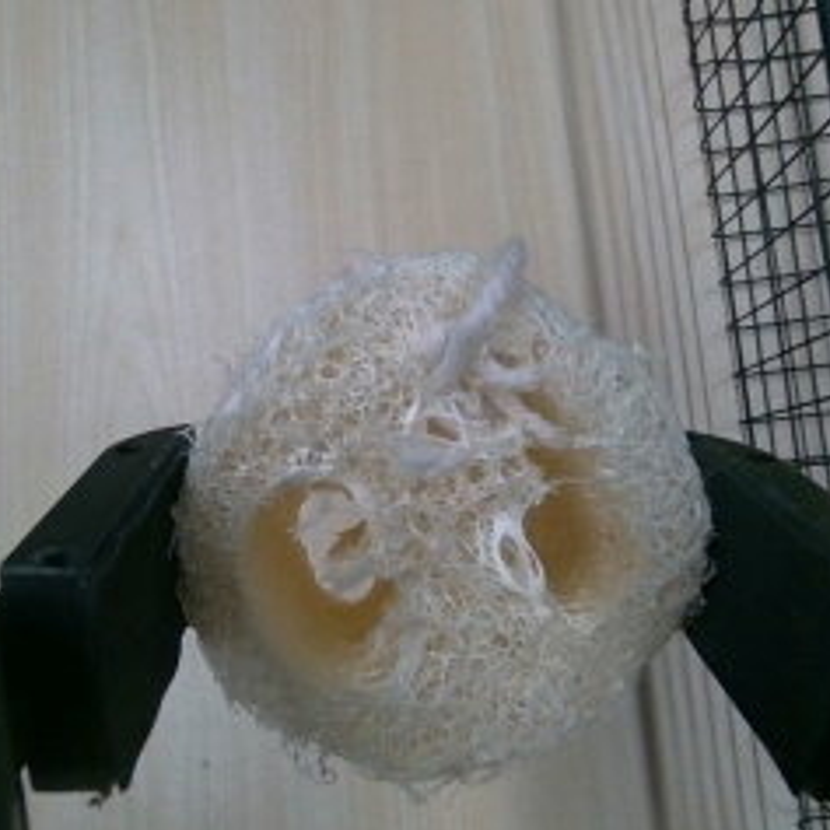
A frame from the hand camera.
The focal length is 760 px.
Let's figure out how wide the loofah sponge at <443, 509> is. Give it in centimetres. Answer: 4.9 centimetres
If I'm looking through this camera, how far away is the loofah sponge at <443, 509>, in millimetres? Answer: 72 millimetres
